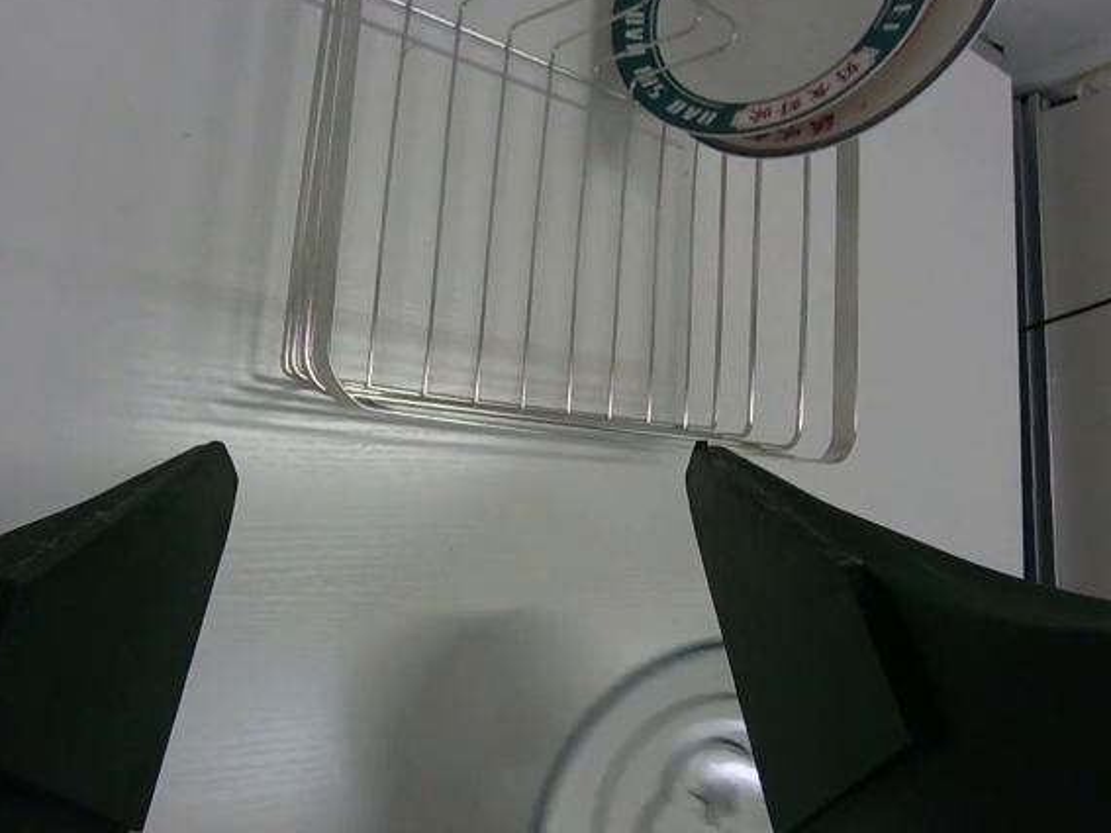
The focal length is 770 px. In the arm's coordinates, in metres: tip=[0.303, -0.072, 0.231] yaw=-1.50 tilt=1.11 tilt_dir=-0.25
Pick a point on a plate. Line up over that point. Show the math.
Plate: pixel (761, 0)
Spot straight below the gripper: (199, 471)
Gap right in the image ≈ 0.269 m
Gap up in the image ≈ 0.264 m
Image right, in the arm's axes = (cos(yaw), sin(yaw)) = (cos(-1.50), sin(-1.50)) = (0.071, -0.997)
Image up, in the arm's axes = (-sin(yaw), cos(yaw)) = (0.997, 0.071)
Move = gap right × image right + gap up × image up = 0.269 × (0.071, -0.997) + 0.264 × (0.997, 0.071) = (0.282, -0.249) m
Goal = tip + move = (0.303, -0.072) + (0.282, -0.249) = (0.585, -0.321) m
Length of the move = √(0.282² + (-0.249)²) = 0.376 m
Lined up to begin with (within 0.02 m)? 0.376 ≥ 0.02, so no
